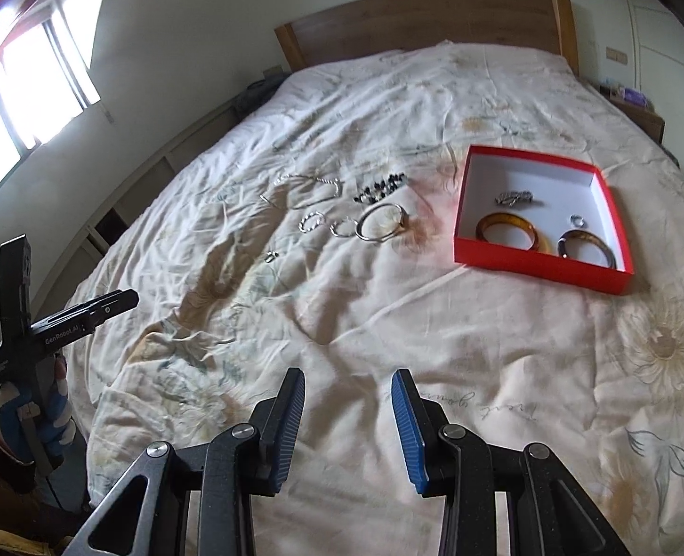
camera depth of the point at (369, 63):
115.4 cm
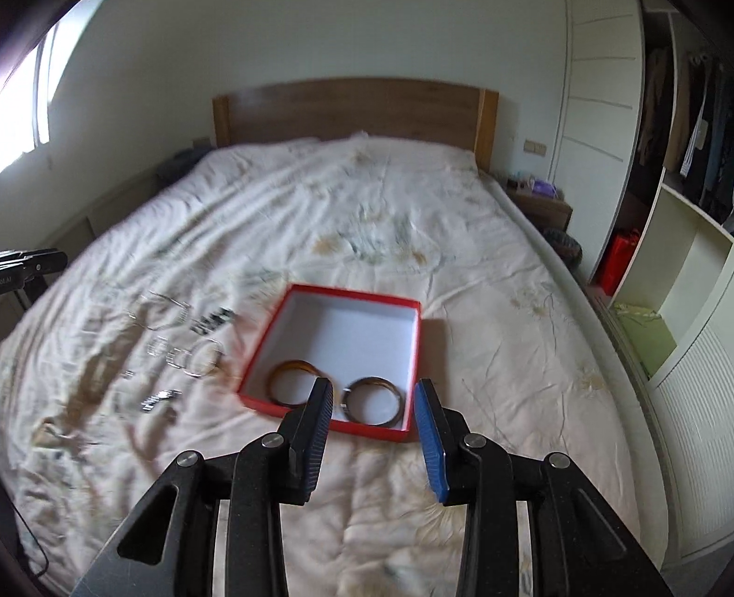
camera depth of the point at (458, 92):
135.3 cm
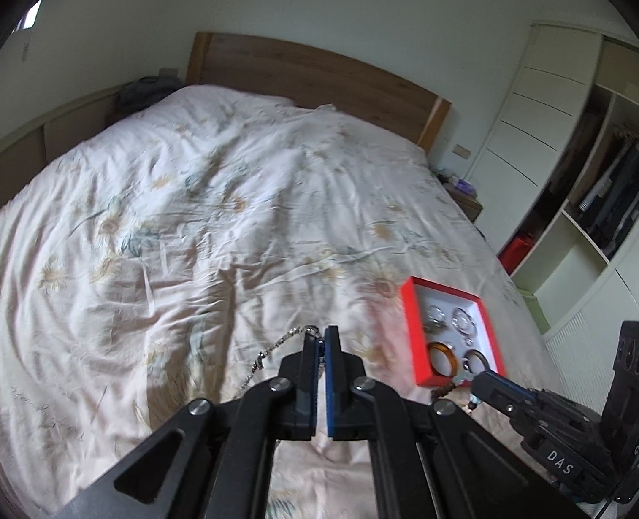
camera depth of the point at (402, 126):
164.3 cm
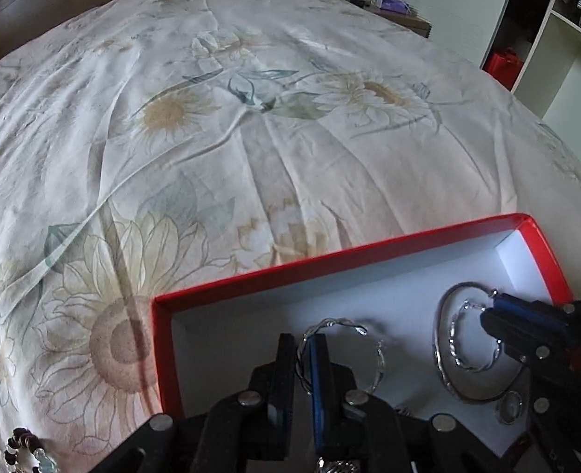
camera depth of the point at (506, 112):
27.2 cm
